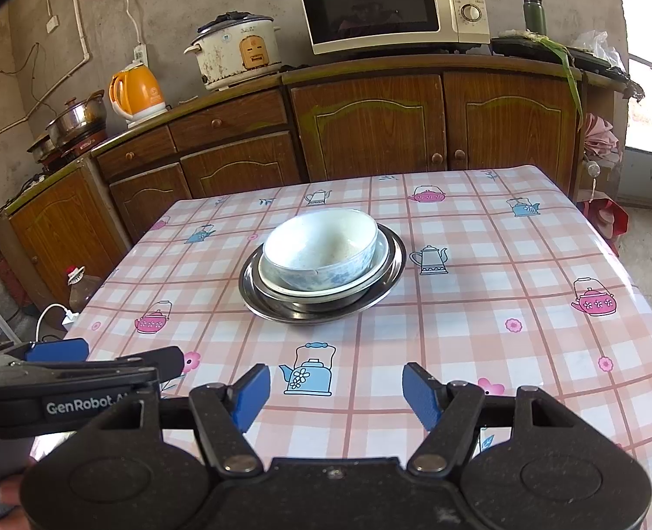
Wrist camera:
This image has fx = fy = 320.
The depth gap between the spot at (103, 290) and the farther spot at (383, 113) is 20 cm.
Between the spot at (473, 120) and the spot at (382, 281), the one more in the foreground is the spot at (382, 281).
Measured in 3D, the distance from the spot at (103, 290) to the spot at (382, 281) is 50 cm.
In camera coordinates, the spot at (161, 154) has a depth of 85 cm.
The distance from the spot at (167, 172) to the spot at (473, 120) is 85 cm.
